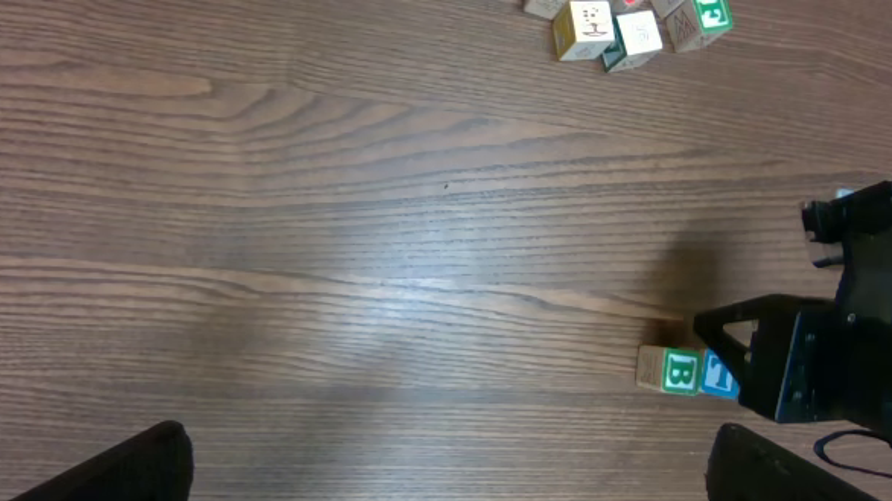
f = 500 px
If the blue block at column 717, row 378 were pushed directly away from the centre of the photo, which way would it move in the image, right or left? right
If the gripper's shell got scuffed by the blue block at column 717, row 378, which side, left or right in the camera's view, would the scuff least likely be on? left
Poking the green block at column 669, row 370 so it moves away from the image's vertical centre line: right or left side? left
